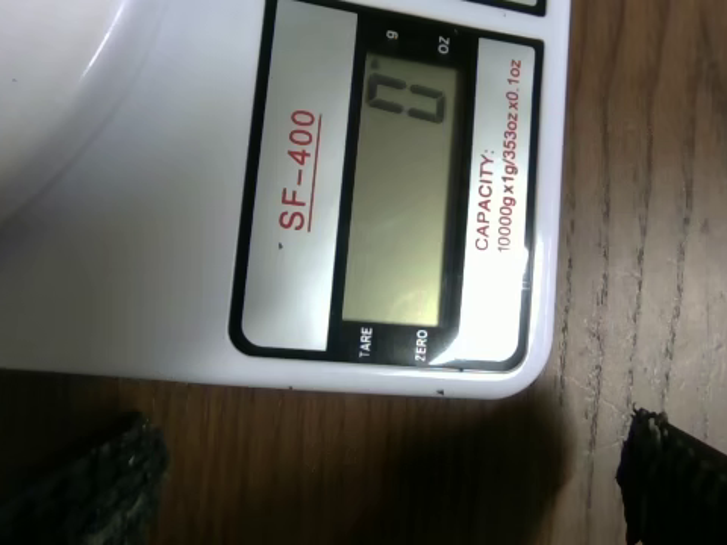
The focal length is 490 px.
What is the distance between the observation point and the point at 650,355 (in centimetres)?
11.1

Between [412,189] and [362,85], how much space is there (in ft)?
0.07

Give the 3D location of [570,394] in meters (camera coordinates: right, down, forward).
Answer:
(0.048, 0.028, 0.110)

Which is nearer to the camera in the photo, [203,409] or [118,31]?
[118,31]

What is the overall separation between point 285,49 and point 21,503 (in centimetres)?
8.3

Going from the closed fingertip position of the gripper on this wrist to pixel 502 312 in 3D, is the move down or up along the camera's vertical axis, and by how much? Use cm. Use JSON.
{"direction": "up", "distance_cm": 2.6}

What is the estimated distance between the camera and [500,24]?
100mm

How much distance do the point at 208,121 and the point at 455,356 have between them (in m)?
0.06

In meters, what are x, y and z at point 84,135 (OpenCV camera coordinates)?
(-0.047, -0.023, 0.086)

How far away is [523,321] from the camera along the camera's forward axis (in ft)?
0.32

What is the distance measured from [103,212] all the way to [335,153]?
0.04 m

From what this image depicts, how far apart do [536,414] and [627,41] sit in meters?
0.09

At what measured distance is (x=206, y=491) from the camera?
10.8 centimetres

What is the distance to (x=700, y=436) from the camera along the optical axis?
11.0 cm

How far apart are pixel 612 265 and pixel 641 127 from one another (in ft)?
0.12

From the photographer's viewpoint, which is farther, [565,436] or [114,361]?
[565,436]

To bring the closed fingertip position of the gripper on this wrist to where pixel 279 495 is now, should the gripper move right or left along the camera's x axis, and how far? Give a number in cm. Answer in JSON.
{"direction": "left", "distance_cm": 2.4}

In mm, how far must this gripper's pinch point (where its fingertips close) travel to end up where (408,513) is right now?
24

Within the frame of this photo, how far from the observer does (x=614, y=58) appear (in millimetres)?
116

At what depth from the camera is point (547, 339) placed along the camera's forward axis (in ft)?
0.32

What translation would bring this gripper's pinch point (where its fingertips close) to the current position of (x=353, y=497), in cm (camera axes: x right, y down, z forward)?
(-0.8, 1.6, 1.3)

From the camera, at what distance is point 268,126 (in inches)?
3.65

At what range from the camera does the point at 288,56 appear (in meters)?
0.09

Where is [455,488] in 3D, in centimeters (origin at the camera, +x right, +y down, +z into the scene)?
(2.1, 4.8, 10.9)
